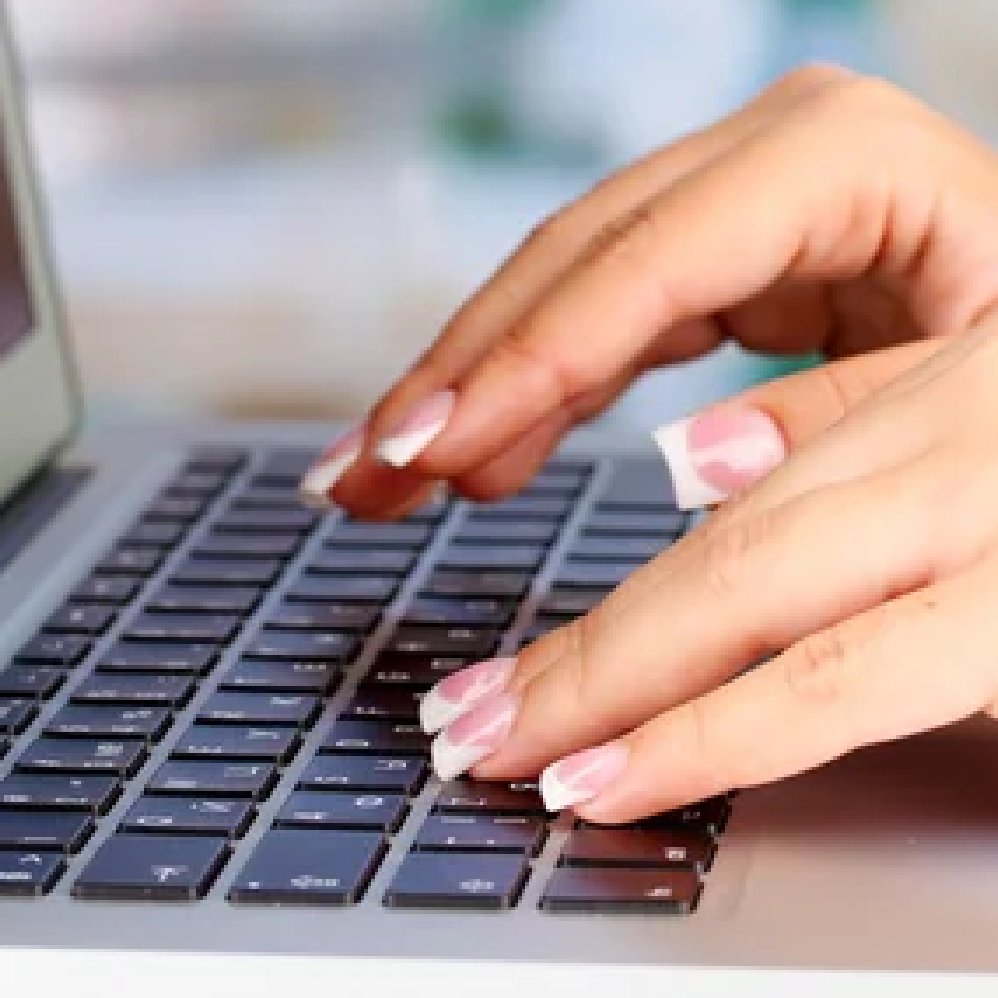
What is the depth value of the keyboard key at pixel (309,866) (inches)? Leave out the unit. 24.1
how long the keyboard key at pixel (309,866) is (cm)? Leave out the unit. 2.1
